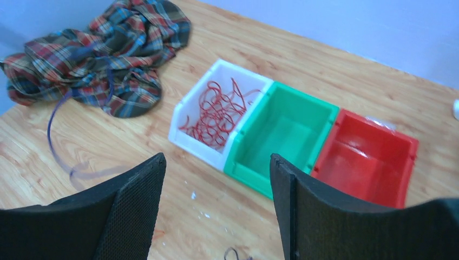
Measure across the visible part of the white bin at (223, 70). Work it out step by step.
Physical span ≈ 18.5 cm
Opposite edges: (190, 153), (240, 67)
Span in the image = sqrt((240 - 190)^2 + (153 - 67)^2) = 99 px
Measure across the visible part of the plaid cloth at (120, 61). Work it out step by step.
Physical span ≈ 42.3 cm
Opposite edges: (27, 105), (190, 29)
Span in the image = sqrt((190 - 27)^2 + (105 - 29)^2) = 180 px
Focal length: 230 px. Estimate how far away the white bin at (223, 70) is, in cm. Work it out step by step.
Distance = focal length * physical span / span in the image = 230 * 18.5 / 99 = 43.0 cm
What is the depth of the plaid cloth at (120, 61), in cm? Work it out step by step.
Distance = focal length * physical span / span in the image = 230 * 42.3 / 180 = 54.0 cm
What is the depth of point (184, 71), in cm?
55.8
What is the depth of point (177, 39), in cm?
59.1
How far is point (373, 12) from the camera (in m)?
0.47
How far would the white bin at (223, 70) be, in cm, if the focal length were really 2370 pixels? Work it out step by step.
Distance = focal length * physical span / span in the image = 2370 * 18.5 / 99 = 442.9 cm
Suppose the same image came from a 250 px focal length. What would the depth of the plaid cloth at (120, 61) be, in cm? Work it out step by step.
Distance = focal length * physical span / span in the image = 250 * 42.3 / 180 = 58.8 cm
